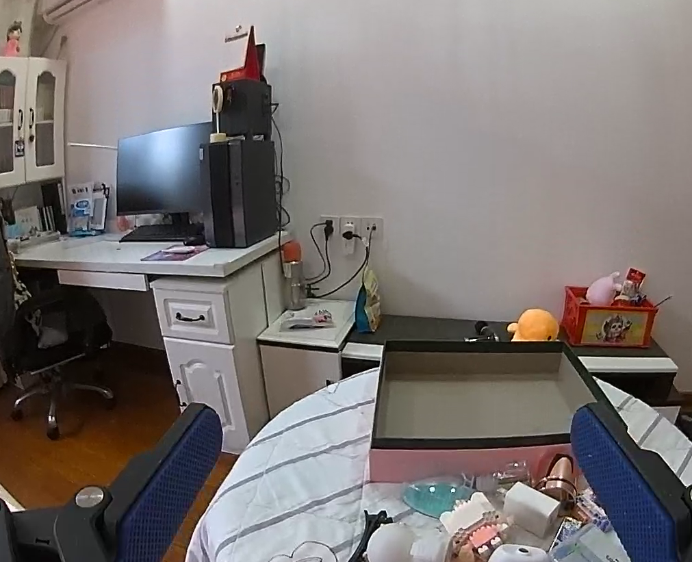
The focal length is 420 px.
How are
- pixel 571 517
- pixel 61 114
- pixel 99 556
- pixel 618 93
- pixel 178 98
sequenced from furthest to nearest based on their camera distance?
pixel 61 114, pixel 178 98, pixel 618 93, pixel 571 517, pixel 99 556

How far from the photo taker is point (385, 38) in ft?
4.61

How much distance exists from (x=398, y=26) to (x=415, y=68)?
7.41 inches

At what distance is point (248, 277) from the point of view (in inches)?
54.02

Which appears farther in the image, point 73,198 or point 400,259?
point 73,198

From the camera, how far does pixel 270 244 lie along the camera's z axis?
1515 millimetres

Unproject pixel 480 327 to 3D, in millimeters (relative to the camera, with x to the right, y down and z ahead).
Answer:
(481, 168, 1451)

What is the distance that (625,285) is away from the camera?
1.38 m

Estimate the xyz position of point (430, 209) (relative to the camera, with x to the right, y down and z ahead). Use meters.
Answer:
(0.314, -0.270, 1.539)

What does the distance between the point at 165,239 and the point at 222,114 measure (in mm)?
557

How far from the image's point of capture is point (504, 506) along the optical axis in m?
0.34

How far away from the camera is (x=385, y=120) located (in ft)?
4.90

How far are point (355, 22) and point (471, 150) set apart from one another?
0.68 m

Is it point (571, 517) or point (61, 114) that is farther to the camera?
point (61, 114)

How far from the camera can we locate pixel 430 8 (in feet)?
4.36

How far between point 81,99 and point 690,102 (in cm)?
292.5

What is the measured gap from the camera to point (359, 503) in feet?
1.23

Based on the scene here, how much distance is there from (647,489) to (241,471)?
43.7cm

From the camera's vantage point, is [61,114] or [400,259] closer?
[400,259]

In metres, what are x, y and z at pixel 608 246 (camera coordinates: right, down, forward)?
(1.004, -0.138, 1.392)

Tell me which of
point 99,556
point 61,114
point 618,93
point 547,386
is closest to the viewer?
point 99,556

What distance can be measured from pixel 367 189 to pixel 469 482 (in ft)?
4.35

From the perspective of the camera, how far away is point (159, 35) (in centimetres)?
162.6
